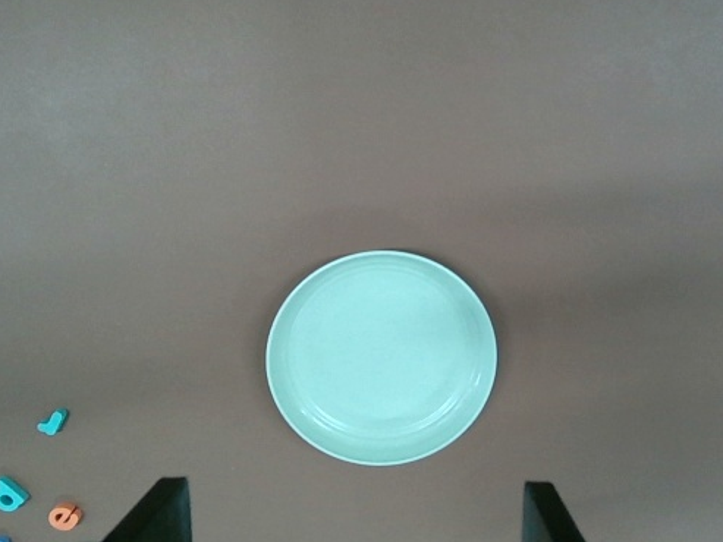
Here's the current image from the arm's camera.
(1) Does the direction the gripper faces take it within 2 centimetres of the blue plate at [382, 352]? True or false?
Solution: False
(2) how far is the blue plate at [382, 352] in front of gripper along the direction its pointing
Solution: 34.1 centimetres
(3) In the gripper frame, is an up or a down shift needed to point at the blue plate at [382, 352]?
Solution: Down
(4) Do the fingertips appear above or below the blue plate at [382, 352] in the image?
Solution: Below
